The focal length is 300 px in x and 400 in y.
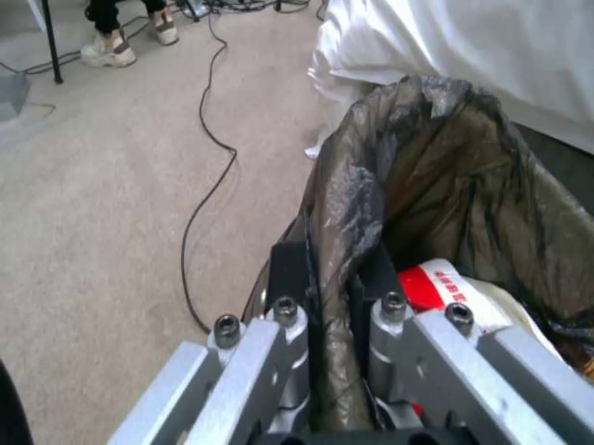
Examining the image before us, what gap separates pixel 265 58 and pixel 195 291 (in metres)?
0.968

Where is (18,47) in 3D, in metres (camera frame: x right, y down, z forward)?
(-1.527, -0.733, 1.641)

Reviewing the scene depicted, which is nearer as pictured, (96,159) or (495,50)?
(495,50)

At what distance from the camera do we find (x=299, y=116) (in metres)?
1.064

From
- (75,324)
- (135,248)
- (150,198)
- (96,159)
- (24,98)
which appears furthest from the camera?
(24,98)

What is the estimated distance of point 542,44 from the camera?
46.2 centimetres

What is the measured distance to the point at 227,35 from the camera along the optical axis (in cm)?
154.8

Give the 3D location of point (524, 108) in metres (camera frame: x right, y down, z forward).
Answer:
(0.398, -0.154, 0.524)

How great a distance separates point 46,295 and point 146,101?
0.715 meters

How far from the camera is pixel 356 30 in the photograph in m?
0.654

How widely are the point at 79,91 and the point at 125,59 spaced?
0.237 metres

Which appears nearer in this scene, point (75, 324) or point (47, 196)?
point (75, 324)

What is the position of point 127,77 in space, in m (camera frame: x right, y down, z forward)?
(-0.759, -0.497, 1.341)

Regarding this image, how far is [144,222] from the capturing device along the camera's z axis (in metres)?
0.816

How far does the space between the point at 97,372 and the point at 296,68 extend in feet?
3.529

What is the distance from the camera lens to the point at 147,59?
1.445 m

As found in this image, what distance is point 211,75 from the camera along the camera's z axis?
1298 millimetres

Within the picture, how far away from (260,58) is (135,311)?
102.1 centimetres

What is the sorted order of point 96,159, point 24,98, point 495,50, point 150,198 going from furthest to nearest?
point 24,98 → point 96,159 → point 150,198 → point 495,50

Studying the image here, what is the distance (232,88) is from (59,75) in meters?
0.841

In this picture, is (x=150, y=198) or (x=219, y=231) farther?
(x=150, y=198)

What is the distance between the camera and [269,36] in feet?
4.968

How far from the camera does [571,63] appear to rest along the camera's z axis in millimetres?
445
